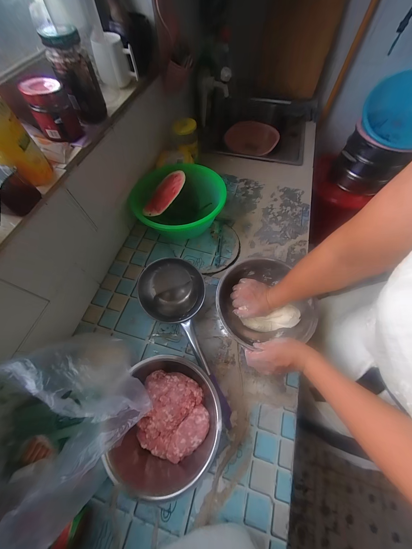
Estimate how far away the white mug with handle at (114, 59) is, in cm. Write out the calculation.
Edge pixels: (108, 31), (122, 89)
Actual size ≈ 14.8 cm
Size in the image = √((122 − 108)² + (89 − 31)²) = 60 px
Focal length ≈ 190 px
Distance = focal length × actual size ÷ size in the image = 190 × 14.8 ÷ 60 = 46.9 cm
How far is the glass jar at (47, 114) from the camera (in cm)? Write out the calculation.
Edge pixels: (34, 76), (71, 143)
Actual size ≈ 15.0 cm
Size in the image = √((71 − 34)² + (143 − 76)²) = 77 px
Distance = focal length × actual size ÷ size in the image = 190 × 15.0 ÷ 77 = 37.0 cm
